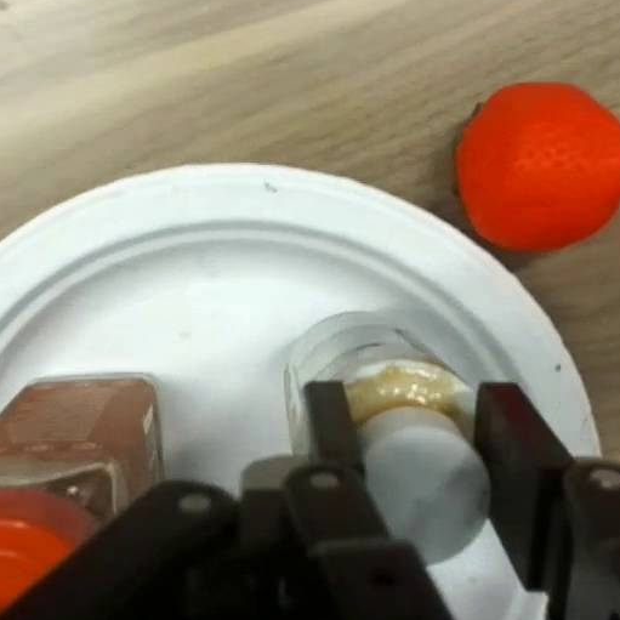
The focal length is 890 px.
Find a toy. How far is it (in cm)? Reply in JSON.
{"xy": [547, 168], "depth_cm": 22.2}
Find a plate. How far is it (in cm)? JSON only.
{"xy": [209, 285], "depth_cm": 26.9}
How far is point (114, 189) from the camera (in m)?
0.246
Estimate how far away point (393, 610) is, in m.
0.092
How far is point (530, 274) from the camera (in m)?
0.270
